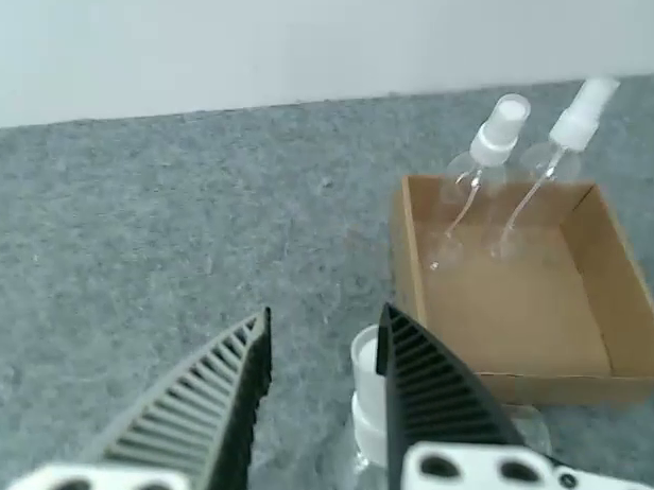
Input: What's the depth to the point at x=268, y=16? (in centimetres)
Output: 42.9
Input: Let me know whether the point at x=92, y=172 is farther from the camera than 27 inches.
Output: No.
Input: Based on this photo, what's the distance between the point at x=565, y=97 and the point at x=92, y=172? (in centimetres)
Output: 47.8
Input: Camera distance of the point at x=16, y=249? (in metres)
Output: 0.348
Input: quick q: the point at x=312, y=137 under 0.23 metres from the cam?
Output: No.
